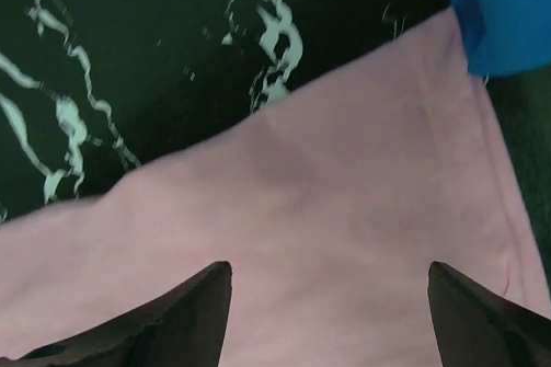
If I flick the pink cloth at (376,174) sideways toward whichever left-or-right border of the image is closest, does it go left or right?

Right

If x were measured rightward from the left edge, which of the pink cloth at (376,174) and the image centre would have the higher x, the object or the centre?

The object

